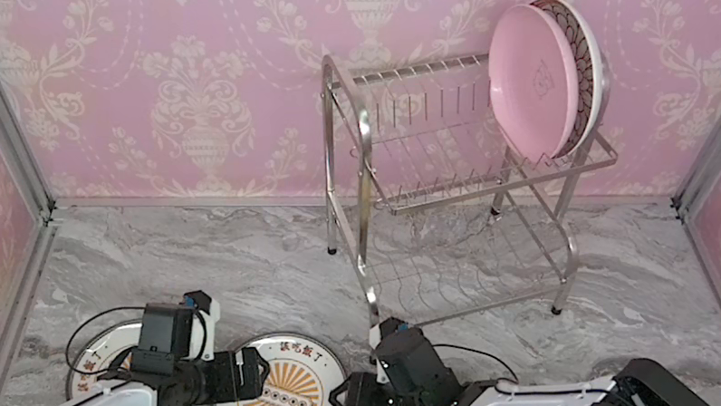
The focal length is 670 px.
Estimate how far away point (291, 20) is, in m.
1.00
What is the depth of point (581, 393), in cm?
58.4
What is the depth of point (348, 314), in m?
1.08
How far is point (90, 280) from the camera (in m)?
1.13
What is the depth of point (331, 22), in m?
1.00
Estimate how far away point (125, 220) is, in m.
1.22
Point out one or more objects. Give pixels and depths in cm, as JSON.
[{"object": "white floral plate, orange rim", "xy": [590, 58], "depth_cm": 76.7}, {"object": "silver metal dish rack", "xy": [445, 222], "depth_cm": 121.1}, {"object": "pink plate with bear", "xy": [520, 60], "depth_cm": 90.5}]
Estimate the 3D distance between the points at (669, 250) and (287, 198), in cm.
68.4
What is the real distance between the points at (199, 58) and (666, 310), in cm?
84.1
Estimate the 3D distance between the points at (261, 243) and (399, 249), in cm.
24.3
